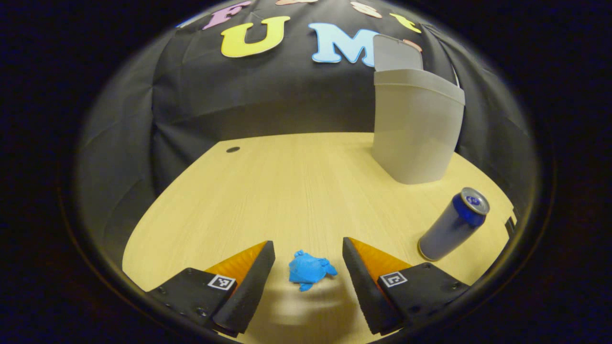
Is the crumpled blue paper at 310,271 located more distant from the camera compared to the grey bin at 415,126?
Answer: no
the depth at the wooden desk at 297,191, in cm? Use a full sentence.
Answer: In camera coordinates, the wooden desk at 297,191 has a depth of 33.6 cm.
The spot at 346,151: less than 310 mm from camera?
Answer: no
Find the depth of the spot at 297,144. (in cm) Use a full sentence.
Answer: The distance between the lens and the spot at 297,144 is 61.3 cm.
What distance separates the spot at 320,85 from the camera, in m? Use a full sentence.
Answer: Seen from the camera, the spot at 320,85 lies at a depth of 0.592 m.
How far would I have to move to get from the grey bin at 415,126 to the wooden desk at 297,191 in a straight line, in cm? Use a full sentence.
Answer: From the grey bin at 415,126 to the wooden desk at 297,191 it is 31.5 cm.
